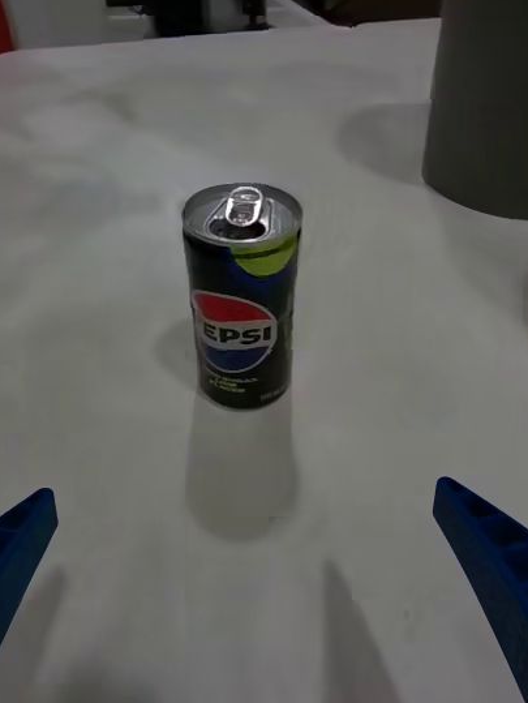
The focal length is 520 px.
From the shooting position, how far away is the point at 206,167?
48.1cm

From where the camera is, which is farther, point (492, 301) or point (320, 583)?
point (492, 301)

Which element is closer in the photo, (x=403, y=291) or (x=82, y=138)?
(x=403, y=291)

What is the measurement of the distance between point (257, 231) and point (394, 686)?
17.4 centimetres

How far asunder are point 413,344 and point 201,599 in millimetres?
189

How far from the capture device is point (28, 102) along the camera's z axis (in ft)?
1.987

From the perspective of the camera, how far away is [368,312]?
1.082 ft

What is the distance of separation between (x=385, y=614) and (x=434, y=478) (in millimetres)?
71

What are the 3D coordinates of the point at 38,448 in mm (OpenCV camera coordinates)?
(-110, 47, 244)

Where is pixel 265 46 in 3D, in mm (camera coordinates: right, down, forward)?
(2, -480, 802)

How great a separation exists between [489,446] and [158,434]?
164 millimetres

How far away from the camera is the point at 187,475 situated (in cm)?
23.6

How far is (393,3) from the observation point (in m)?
3.936

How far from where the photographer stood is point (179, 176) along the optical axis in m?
0.465

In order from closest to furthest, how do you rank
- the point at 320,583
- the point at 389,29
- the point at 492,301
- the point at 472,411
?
the point at 320,583, the point at 472,411, the point at 492,301, the point at 389,29

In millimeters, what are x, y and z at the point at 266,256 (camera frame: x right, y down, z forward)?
(1, -37, 202)

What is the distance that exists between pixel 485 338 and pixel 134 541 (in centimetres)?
23.2

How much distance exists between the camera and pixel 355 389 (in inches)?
11.05

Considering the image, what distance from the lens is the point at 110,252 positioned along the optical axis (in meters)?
0.372

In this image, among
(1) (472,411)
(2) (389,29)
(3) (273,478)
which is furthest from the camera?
(2) (389,29)

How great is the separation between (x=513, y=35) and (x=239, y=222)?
0.879 feet

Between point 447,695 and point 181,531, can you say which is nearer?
point 447,695

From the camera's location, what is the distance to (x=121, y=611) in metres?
0.191
